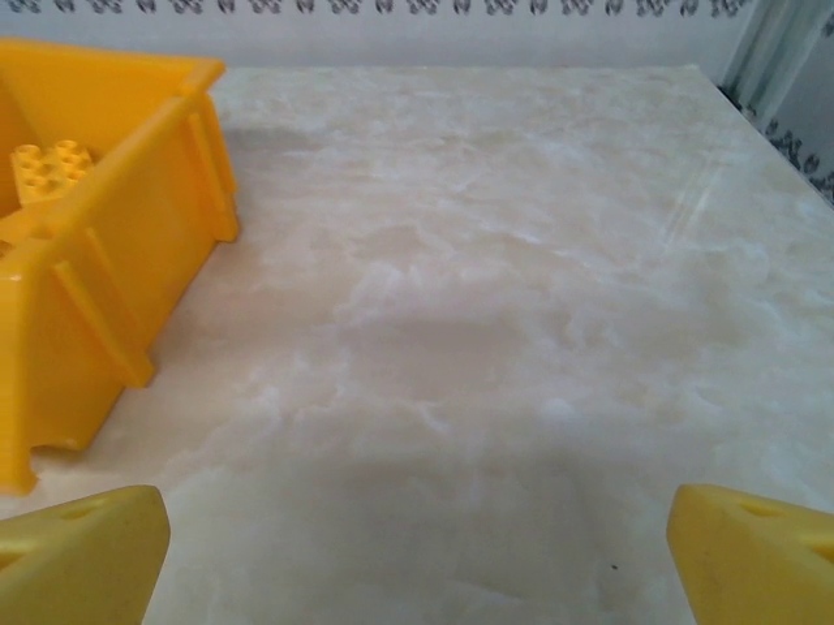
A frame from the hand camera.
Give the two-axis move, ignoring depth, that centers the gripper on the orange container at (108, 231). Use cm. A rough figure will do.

left: 10 centimeters and up: 3 centimeters

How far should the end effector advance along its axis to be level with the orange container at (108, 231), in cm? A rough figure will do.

9 centimeters

